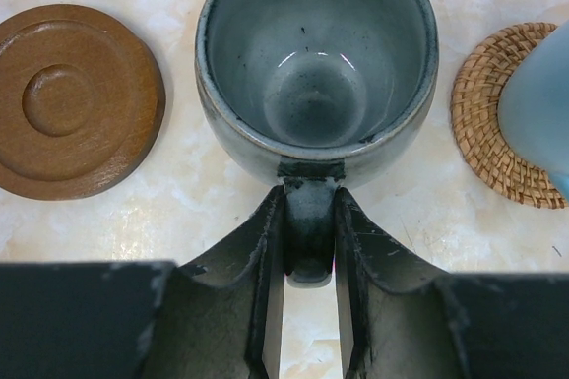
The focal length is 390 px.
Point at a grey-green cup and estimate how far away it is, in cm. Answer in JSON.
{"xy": [316, 49], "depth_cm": 16.8}
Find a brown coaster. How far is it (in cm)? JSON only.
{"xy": [78, 97], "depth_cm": 21.3}
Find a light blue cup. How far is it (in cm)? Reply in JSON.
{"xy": [558, 105], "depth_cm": 15.1}
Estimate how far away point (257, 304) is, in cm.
6.7
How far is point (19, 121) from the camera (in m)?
0.208
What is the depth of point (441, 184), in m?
0.216
